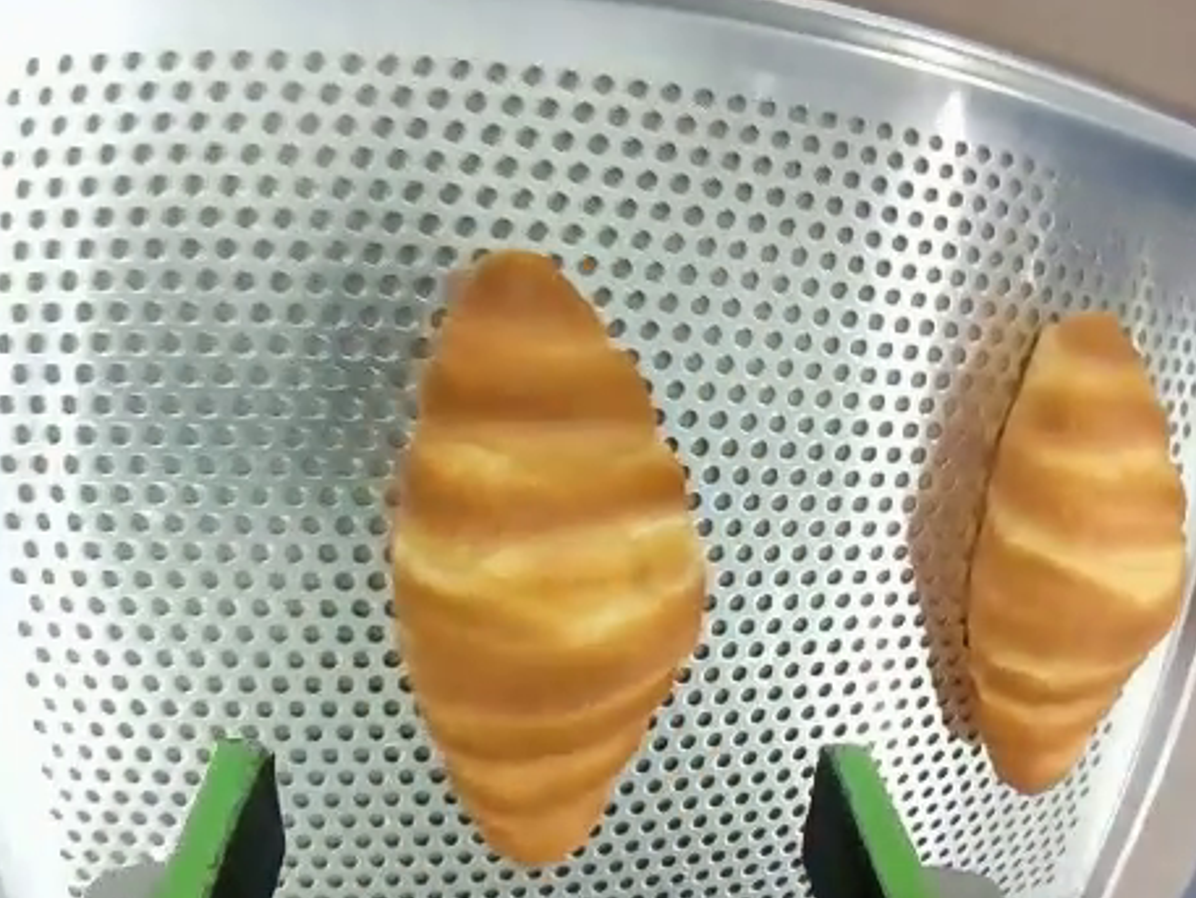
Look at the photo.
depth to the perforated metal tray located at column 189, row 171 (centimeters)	18.7
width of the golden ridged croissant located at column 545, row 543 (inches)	2.5
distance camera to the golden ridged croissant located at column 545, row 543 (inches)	7.2
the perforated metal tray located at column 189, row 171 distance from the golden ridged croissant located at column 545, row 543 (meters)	0.111
